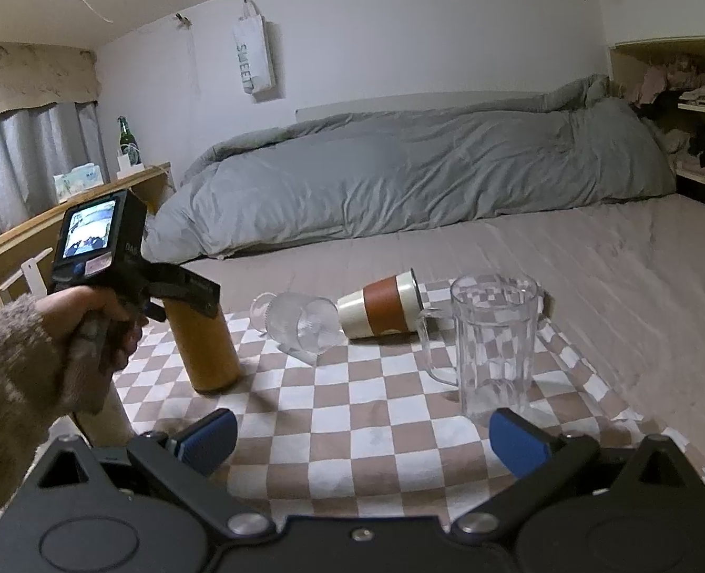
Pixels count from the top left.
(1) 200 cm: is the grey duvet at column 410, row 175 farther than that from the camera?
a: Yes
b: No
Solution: b
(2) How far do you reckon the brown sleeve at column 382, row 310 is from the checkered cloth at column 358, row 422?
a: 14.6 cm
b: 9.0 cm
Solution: a
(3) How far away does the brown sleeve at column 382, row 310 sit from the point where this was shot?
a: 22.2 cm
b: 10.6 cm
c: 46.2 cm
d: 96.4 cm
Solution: c
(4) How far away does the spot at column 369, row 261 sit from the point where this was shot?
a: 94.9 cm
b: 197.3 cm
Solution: a
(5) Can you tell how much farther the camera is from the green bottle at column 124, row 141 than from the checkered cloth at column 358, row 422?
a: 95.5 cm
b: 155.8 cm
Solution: a
